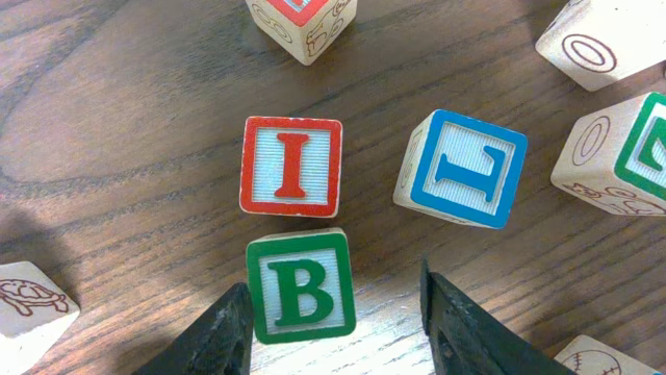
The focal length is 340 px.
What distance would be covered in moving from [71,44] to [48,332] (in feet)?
0.364

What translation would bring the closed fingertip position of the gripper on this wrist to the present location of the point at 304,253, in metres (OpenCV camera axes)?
(-0.007, -0.015, 0.004)

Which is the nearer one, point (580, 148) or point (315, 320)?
point (315, 320)

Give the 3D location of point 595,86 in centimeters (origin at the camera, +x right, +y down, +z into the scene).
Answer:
(10.2, -3.8, 12.9)

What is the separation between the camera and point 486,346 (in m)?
0.060

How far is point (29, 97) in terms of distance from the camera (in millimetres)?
135

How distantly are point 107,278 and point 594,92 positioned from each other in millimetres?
205

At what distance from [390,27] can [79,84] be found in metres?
0.128

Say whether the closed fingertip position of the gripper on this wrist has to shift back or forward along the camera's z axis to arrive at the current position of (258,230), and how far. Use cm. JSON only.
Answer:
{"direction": "forward", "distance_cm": 3.6}

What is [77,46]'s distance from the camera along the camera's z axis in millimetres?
136

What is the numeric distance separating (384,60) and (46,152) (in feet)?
0.458

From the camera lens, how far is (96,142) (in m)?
0.133

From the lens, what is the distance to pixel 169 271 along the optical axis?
0.130m

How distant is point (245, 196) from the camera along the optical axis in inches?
3.97

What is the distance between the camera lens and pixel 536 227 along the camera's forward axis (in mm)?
129

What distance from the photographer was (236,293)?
85 millimetres

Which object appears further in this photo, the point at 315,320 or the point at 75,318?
the point at 75,318

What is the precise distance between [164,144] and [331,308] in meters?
0.091

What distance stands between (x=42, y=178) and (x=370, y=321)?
5.53 inches

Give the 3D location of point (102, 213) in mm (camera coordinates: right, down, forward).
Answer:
(-89, 11, 131)

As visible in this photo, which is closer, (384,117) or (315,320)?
(315,320)

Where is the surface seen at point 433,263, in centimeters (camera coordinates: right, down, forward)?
(4.0, 3.0, 12.9)

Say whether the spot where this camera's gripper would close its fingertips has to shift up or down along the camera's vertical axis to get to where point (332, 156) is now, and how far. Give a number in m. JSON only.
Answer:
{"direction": "up", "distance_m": 0.043}

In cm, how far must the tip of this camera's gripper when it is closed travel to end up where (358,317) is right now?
3.8

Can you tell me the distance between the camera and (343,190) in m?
0.131
